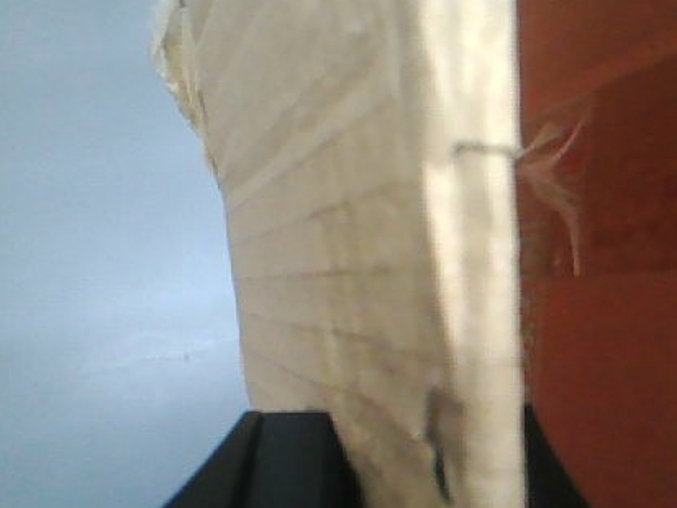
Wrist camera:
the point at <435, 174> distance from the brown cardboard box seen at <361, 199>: 2 centimeters
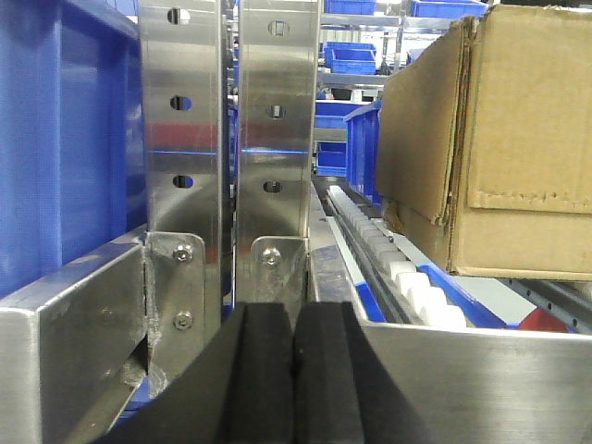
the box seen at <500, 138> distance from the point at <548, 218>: 7 centimeters
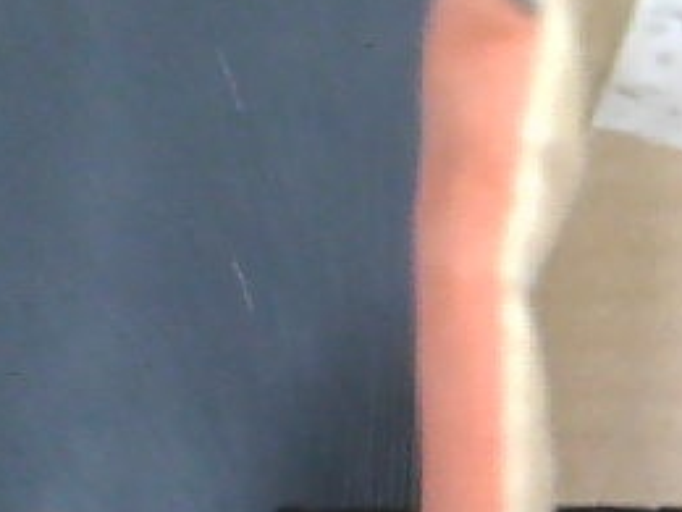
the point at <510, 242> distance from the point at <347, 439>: 22 centimeters
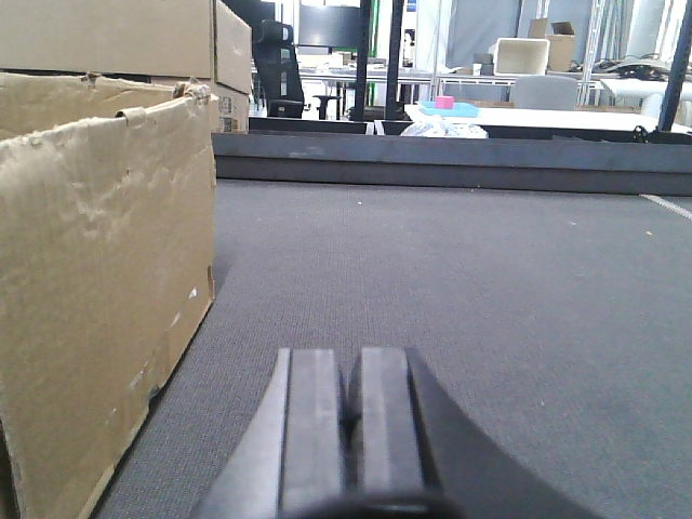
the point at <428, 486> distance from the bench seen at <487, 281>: 51 centimeters
